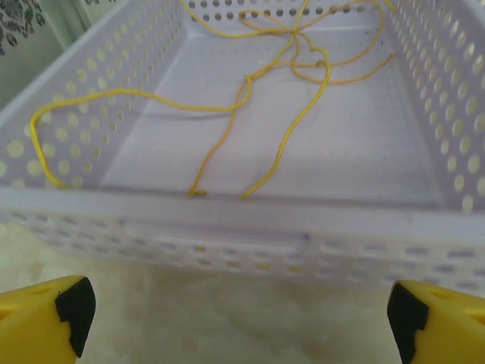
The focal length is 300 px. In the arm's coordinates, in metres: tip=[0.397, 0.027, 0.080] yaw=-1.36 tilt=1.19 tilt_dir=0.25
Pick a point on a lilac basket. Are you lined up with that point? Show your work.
Lilac basket: pixel (227, 208)
Spot straight below the gripper: (251, 349)
Offset right in the picture ≈ -0.004 m
Offset up in the picture ≈ 0.024 m
Picture right, in the arm's axes = (cos(yaw), sin(yaw)) = (cos(-1.36), sin(-1.36)) = (0.209, -0.978)
Picture up, in the arm's axes = (-sin(yaw), cos(yaw)) = (0.978, 0.209)
Move = offset right × picture right + offset up × picture up = -0.004 × (0.209, -0.978) + 0.024 × (0.978, 0.209) = (0.023, 0.009) m
Goal = tip + move = (0.397, 0.027) + (0.023, 0.009) = (0.420, 0.036) m
Length of the move = √(0.023² + 0.009²) = 0.025 m
Lined up (within 0.02 m)? 0.025 ≥ 0.02, so no
